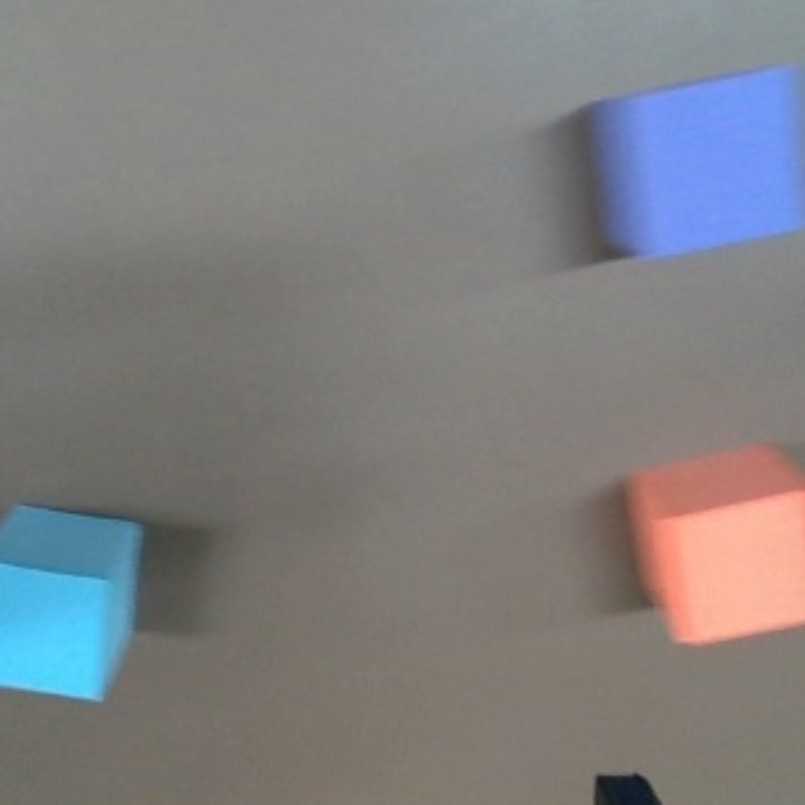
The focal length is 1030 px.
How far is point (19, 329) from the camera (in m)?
0.462
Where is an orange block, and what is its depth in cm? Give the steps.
Position in the image: (732, 546)
Opposite edges: (715, 453), (752, 634)
Apparent span = sqrt((752 - 715)^2 + (634 - 453)^2) = 185 px
Actual span ≈ 8.2 cm
Depth = focal length * actual span / apparent span = 1030 * 8.2 / 185 = 45.7 cm
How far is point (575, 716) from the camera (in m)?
0.517
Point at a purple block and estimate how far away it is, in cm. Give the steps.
Position in the image: (705, 157)
Opposite edges: (691, 84), (721, 245)
Apparent span = sqrt((721 - 691)^2 + (245 - 84)^2) = 164 px
Actual span ≈ 6.0 cm
Depth = focal length * actual span / apparent span = 1030 * 6.0 / 164 = 37.7 cm
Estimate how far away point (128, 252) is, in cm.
45.0
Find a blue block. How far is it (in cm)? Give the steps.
Position in the image: (54, 602)
Opposite edges: (37, 691), (61, 513)
Apparent span = sqrt((61 - 37)^2 + (691 - 513)^2) = 180 px
Actual span ≈ 8.2 cm
Depth = focal length * actual span / apparent span = 1030 * 8.2 / 180 = 46.9 cm
